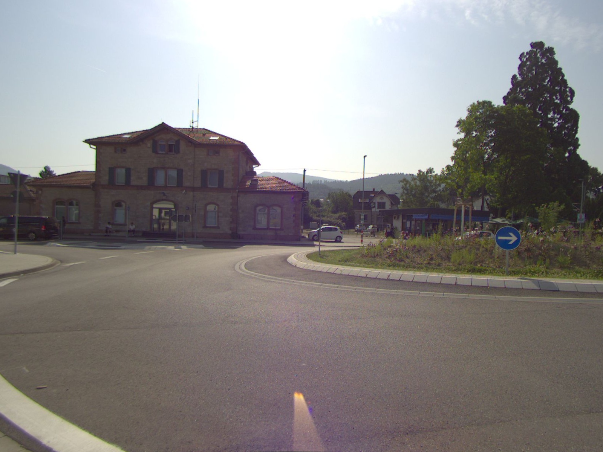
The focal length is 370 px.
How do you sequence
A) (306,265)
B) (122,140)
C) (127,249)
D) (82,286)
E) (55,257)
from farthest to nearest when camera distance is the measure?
(122,140), (127,249), (55,257), (306,265), (82,286)

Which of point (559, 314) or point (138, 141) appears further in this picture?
point (138, 141)

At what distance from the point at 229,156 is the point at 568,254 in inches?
1131

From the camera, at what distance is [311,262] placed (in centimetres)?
1346

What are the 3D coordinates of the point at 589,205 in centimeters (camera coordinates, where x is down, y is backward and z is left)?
(-334, -6434, -4896)

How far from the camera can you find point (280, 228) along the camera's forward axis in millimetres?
35430

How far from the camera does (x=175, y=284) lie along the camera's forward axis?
31.8 ft

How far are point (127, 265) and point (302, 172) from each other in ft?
161

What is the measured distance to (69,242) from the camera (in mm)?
25162

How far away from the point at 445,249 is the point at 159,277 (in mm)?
9669

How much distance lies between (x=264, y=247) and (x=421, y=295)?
704 inches

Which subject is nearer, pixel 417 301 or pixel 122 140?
pixel 417 301

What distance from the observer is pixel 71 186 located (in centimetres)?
3553

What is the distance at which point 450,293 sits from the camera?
7.94 metres

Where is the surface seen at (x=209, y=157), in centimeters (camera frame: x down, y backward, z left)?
(-628, -3515, 876)

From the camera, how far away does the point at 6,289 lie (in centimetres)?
904

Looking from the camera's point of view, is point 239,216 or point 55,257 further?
point 239,216

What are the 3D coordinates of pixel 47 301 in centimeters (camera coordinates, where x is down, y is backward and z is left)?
(151, -757, 527)

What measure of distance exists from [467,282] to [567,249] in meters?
5.27

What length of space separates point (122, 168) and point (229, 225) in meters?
11.7

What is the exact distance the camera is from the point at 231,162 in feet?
115

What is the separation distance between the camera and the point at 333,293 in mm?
8322

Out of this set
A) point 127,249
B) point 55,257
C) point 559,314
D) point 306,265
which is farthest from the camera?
point 127,249
